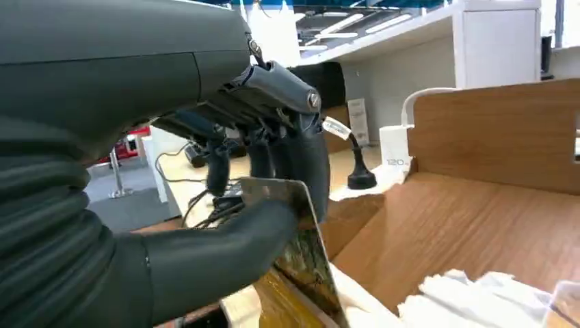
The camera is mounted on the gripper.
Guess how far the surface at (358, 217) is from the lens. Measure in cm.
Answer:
21.3 cm
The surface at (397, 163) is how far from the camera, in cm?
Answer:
41.9 cm
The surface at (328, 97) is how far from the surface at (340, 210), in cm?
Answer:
55.6 cm
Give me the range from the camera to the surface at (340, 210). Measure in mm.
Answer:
213 mm
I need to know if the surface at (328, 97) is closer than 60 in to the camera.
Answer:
yep
